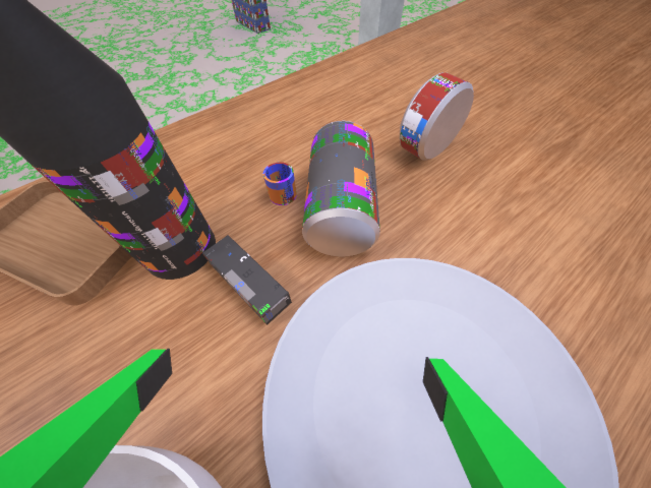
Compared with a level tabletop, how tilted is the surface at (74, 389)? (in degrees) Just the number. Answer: 0
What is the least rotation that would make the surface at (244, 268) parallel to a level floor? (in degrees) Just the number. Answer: 0
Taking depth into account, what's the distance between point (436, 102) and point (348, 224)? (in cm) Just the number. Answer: 15.9
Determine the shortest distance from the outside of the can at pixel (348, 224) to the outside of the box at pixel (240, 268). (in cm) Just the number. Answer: 4.2
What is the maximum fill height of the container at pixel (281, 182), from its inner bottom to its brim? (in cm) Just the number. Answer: 3.0
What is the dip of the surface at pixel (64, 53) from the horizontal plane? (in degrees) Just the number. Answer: 64
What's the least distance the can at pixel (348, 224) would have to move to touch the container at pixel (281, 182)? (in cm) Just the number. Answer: 1.6
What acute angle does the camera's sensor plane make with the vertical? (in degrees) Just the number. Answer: 56
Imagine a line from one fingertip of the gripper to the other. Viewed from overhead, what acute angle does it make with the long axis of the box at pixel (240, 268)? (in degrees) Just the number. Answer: 42
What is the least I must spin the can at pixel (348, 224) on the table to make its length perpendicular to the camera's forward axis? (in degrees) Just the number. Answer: 88
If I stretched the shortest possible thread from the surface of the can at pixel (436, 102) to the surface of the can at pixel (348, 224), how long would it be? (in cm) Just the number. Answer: 3.6
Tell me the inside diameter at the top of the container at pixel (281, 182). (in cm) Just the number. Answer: 2.6
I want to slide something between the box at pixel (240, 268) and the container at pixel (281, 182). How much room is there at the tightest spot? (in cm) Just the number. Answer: 6.5
